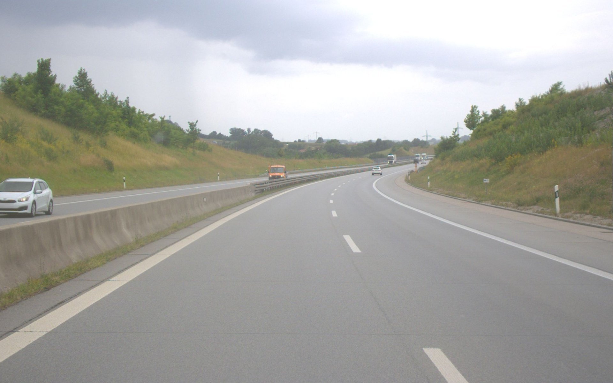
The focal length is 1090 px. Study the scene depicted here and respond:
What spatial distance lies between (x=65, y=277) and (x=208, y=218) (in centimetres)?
1914

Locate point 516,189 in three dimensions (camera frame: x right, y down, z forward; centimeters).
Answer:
(1149, 12, 5921)

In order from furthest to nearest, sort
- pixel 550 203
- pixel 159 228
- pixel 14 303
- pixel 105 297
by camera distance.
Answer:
pixel 550 203
pixel 159 228
pixel 105 297
pixel 14 303

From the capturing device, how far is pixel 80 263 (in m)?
16.9

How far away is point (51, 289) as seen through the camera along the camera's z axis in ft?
45.4

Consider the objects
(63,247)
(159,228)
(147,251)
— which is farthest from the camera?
(159,228)

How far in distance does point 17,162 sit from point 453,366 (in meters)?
72.0

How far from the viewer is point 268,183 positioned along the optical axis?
71.3 meters

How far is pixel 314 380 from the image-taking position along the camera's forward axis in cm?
808

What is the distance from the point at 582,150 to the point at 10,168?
125ft

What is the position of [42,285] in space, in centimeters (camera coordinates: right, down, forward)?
(-332, 122, 1383)

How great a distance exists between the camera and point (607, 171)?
45.7m

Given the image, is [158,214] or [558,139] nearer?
[158,214]

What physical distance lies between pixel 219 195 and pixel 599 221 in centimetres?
1536

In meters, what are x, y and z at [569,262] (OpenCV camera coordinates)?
(4.67, 1.31, 19.26)

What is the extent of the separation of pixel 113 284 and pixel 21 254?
1.32 meters

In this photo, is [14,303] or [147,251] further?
[147,251]

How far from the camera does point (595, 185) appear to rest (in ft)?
142

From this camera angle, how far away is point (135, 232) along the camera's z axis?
2300 cm

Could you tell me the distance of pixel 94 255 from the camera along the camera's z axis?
18319 mm

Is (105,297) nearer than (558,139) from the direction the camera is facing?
Yes

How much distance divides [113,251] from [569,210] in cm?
2449

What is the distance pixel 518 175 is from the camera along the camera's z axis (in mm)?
69139
